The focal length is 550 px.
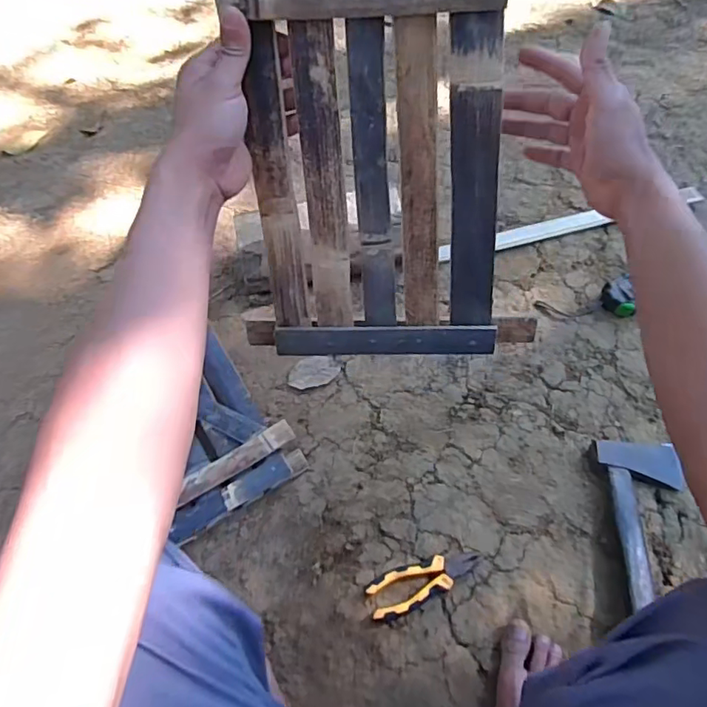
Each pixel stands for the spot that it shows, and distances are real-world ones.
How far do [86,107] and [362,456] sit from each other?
1104mm

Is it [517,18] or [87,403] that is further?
[517,18]

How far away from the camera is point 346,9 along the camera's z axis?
378mm

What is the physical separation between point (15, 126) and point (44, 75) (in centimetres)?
19.0

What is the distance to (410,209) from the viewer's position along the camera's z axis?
464 millimetres

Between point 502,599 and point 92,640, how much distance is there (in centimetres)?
56.2

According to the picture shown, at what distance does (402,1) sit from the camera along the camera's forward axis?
0.37 metres

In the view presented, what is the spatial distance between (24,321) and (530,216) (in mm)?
947

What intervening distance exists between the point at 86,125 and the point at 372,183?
1.07 metres

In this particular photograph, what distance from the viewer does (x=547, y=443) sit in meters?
0.81

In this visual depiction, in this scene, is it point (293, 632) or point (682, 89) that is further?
point (682, 89)

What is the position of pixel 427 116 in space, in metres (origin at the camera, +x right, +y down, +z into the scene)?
(0.059, -0.187, 0.420)

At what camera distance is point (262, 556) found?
0.78 meters

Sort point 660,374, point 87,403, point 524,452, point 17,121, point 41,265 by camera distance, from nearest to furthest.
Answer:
point 87,403 → point 660,374 → point 524,452 → point 41,265 → point 17,121

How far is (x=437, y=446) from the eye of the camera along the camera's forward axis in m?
0.81

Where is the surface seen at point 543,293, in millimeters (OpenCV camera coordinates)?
(330, -106, 934)

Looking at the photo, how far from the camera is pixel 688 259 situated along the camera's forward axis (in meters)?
0.35

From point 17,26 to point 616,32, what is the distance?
1576 mm

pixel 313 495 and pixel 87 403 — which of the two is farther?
pixel 313 495

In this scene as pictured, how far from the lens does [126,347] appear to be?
1.117 feet

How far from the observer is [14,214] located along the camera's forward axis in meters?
1.14

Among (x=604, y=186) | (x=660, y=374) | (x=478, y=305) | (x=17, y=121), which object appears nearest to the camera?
(x=660, y=374)

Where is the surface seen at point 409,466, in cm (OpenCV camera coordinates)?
(8.2, 16.0, 79.3)
